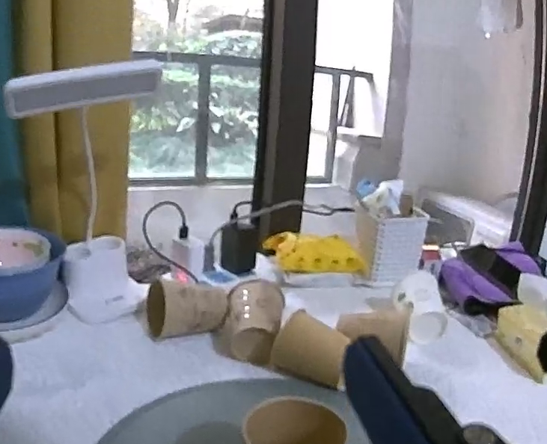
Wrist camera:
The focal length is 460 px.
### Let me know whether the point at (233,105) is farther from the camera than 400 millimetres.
yes

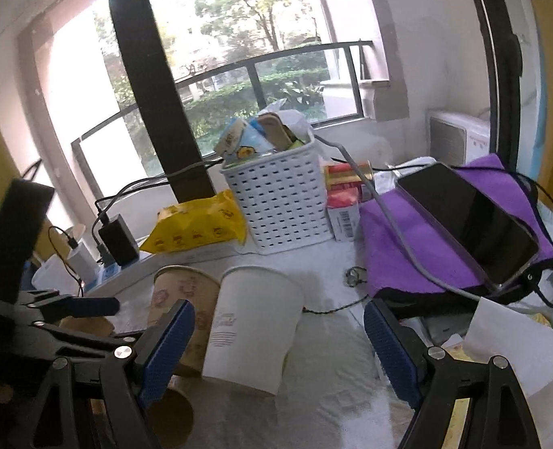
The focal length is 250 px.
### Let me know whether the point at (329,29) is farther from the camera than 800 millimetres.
yes

